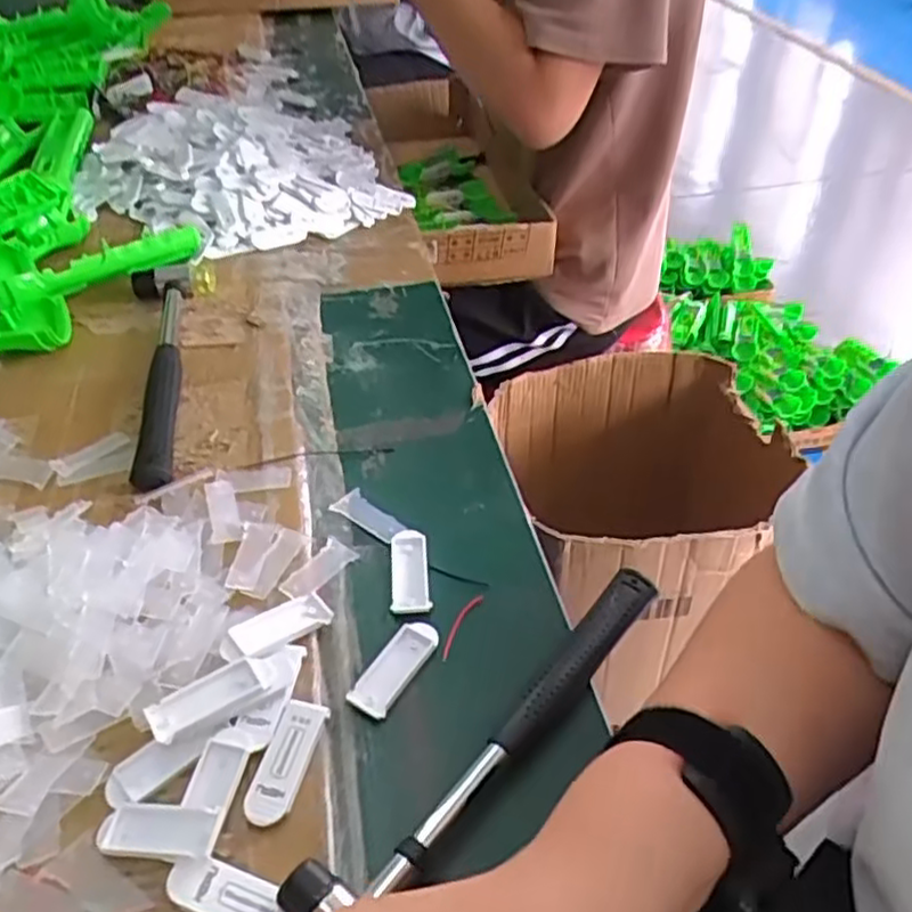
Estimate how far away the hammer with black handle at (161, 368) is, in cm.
55.2
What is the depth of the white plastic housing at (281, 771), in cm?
35.4
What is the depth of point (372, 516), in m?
0.469
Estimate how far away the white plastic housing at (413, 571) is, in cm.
44.0
